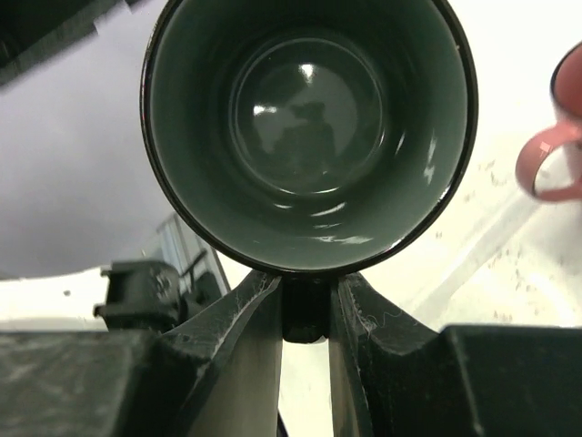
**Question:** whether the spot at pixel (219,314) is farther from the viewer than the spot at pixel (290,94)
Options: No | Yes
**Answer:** No

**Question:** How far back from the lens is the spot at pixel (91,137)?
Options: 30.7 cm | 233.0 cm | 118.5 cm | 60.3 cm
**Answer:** 60.3 cm

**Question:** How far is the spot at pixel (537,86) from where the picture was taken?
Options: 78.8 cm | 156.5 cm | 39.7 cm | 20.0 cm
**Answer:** 39.7 cm

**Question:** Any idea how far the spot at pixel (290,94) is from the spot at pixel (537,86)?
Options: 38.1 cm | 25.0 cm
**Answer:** 38.1 cm

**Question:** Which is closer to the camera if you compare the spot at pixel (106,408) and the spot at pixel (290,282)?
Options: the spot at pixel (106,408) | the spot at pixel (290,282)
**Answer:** the spot at pixel (106,408)

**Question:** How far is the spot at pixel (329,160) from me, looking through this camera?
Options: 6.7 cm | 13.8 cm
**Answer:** 13.8 cm

